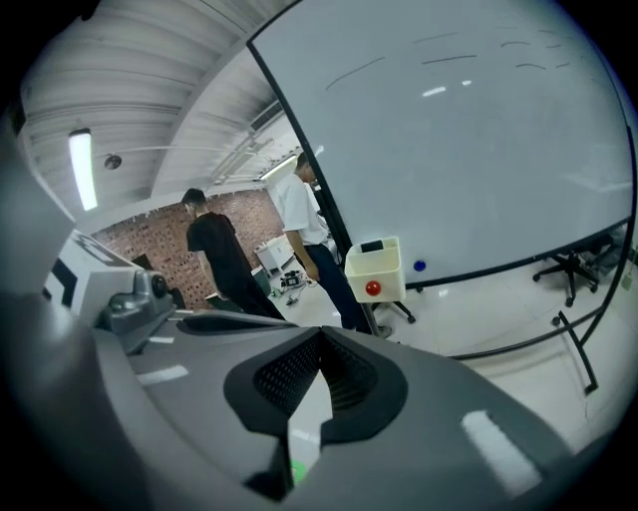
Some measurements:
Find which of the eraser at (374, 245) and the spot at pixel (354, 146) lies farther from the camera. Answer: The eraser at (374, 245)
Measure how far the spot at pixel (384, 221) and the eraser at (374, 245) are from each other. Measure in cm. Answer: 6 centimeters
What distance separates the spot at pixel (228, 138) from the camera? Measure in cm. Answer: 160 centimeters
In this picture, how far from the camera is the spot at pixel (425, 296)? Measure in cm. Answer: 121 centimeters
